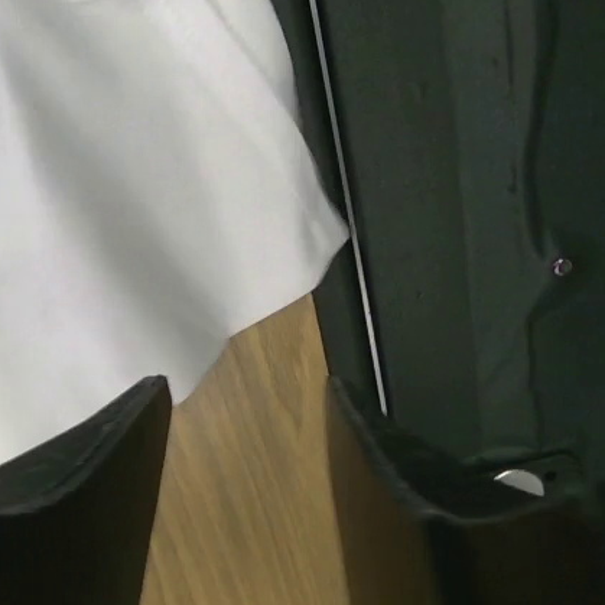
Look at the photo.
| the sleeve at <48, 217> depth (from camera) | 8 inches. |
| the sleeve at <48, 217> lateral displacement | 3 inches left. |
